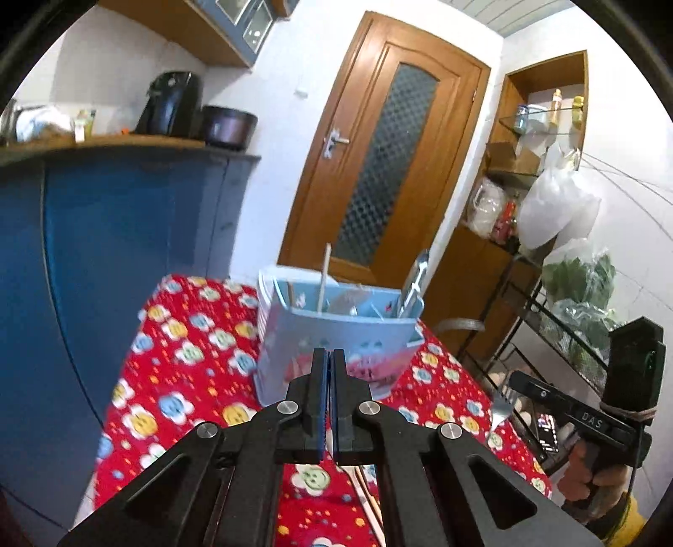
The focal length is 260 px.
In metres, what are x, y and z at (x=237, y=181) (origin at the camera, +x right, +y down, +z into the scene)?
(-0.473, -0.537, 1.178)

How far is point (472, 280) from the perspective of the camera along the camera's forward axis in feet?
3.559

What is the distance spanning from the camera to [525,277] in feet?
2.422

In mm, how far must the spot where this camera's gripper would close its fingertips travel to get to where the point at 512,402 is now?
190

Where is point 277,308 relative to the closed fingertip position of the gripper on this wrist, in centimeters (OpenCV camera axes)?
(-4.8, -1.6, 10.0)

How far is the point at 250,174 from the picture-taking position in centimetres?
135.7

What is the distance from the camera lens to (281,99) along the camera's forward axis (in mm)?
1164

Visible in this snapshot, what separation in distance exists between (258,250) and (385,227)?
0.792m

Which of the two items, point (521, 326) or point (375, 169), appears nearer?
point (521, 326)

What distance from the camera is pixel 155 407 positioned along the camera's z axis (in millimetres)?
212

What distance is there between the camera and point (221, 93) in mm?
1117

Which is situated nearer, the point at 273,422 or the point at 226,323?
the point at 273,422

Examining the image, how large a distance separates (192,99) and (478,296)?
4.715 ft

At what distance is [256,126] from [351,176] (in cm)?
62.3

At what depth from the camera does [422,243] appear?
1.521 metres

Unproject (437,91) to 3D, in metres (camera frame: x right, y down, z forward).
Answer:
(0.626, -1.149, 1.110)

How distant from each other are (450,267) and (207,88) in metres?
1.785

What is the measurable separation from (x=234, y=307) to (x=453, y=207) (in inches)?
56.99

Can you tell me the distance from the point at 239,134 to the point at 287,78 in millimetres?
503

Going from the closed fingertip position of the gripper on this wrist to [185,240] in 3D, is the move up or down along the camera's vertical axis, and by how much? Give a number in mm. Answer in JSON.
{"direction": "up", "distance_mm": 208}

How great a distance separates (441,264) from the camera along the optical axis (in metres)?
1.403

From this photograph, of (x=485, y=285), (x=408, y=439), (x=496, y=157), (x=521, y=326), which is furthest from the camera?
(x=496, y=157)

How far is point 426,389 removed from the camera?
38.5 centimetres

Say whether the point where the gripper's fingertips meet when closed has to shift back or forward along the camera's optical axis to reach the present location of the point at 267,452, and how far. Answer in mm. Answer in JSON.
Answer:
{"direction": "back", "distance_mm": 74}

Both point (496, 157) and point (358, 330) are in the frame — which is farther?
point (496, 157)

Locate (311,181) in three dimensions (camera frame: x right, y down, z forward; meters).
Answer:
(-0.110, -0.590, 1.364)

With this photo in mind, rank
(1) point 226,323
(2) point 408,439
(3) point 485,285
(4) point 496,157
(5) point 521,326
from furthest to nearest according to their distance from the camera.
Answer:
(4) point 496,157 → (3) point 485,285 → (5) point 521,326 → (1) point 226,323 → (2) point 408,439
